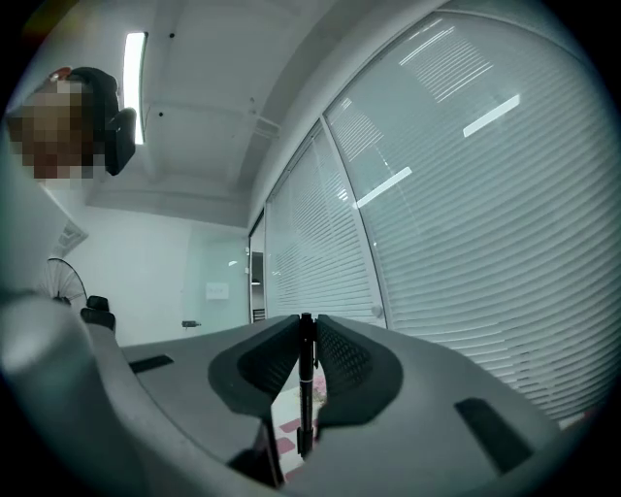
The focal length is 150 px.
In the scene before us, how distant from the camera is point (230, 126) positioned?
5.170 feet

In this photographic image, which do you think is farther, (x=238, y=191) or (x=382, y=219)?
(x=238, y=191)

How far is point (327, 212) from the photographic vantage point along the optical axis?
2.331 ft

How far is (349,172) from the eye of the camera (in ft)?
1.958

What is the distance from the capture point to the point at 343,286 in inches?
22.23

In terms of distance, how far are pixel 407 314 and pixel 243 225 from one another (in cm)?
252.6

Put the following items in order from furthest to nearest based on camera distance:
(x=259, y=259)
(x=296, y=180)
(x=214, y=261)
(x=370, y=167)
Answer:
(x=259, y=259) → (x=214, y=261) → (x=296, y=180) → (x=370, y=167)

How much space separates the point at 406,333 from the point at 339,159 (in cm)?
74.3

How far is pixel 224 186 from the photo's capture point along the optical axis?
7.985ft

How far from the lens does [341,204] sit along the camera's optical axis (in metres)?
0.631

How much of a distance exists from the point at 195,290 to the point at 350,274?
6.670 feet

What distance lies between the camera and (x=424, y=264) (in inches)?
13.33

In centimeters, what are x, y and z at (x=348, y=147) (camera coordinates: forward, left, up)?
(61.8, -17.5, 47.7)

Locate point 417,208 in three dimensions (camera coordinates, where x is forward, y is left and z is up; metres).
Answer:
(0.364, -0.304, 0.109)

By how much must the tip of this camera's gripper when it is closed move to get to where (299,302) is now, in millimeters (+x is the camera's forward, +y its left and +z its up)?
(712, 69, -275)

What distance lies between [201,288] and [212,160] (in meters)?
2.051

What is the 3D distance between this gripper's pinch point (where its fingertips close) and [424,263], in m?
0.387

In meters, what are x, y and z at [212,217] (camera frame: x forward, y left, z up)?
(2.095, 1.633, 0.458)

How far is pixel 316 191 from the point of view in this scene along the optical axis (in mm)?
812

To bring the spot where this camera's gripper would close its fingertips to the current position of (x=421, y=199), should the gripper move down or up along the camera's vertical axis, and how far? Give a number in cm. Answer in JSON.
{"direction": "up", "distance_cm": 18.7}

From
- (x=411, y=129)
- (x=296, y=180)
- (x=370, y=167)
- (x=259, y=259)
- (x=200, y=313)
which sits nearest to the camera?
(x=411, y=129)

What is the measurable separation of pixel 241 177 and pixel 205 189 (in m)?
0.698

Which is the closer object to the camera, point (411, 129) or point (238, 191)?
point (411, 129)

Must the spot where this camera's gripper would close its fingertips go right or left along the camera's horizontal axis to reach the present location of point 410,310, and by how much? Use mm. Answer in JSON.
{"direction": "right", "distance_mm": 284}

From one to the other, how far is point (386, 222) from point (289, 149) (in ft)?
4.010

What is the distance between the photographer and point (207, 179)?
226.4 cm

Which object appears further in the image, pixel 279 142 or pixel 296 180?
pixel 279 142
